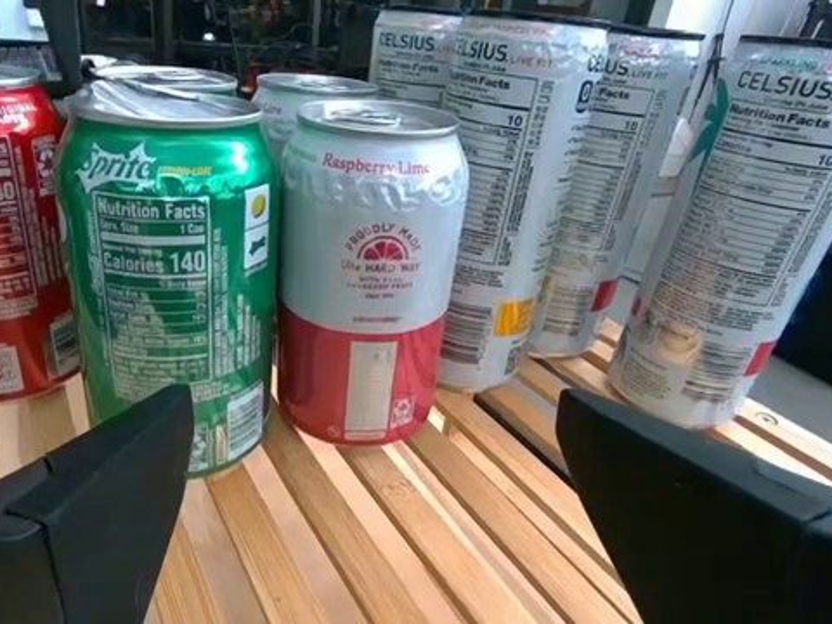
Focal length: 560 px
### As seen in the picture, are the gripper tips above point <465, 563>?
Yes.

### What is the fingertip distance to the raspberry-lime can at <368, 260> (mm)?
I estimate 78 millimeters.

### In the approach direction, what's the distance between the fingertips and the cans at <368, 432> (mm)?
88 millimeters or so.

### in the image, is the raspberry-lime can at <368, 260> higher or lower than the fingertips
The raspberry-lime can at <368, 260> is higher in the image.

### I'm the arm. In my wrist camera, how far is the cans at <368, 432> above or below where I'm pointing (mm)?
Jog 62 millimeters down.

